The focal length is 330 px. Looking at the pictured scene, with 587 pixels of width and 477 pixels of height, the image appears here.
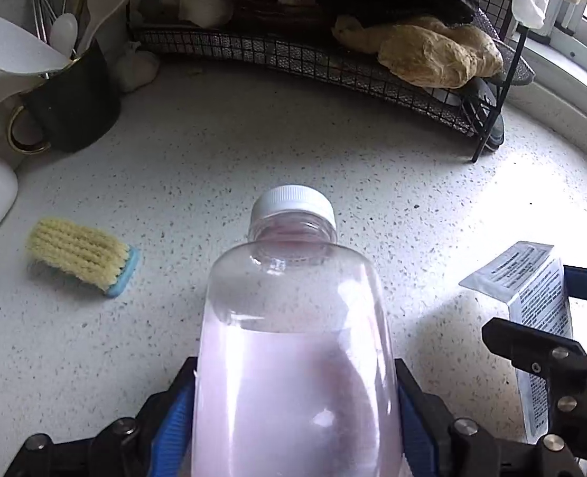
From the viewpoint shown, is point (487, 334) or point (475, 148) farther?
point (475, 148)

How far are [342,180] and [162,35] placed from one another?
0.782ft

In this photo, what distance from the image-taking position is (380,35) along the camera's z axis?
0.624 ft

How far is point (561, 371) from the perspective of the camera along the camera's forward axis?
81 mm

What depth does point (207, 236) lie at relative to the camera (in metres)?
0.198

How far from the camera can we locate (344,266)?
0.114 m

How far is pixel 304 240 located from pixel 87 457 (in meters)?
0.106

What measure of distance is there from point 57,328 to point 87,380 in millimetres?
46

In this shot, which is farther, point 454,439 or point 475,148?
point 475,148

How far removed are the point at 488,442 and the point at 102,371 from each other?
193mm

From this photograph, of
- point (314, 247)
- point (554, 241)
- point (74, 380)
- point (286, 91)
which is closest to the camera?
point (314, 247)

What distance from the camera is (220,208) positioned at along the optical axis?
0.209 metres

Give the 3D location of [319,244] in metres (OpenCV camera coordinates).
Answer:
(0.010, 0.002, 0.120)

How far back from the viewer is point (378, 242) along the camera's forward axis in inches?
7.65

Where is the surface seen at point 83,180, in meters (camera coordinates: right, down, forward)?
(-0.177, -0.054, 0.230)

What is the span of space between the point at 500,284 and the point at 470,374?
0.056 meters

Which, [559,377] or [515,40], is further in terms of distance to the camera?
[515,40]

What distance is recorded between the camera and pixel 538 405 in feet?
0.375

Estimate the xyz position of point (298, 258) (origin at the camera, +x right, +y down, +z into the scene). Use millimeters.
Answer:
(2, 7, 114)

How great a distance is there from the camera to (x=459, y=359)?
0.158 metres

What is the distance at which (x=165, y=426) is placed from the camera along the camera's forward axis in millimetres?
72

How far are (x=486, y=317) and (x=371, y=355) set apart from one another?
119mm

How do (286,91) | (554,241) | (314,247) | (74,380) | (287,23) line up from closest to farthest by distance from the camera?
(314,247) → (74,380) → (554,241) → (287,23) → (286,91)
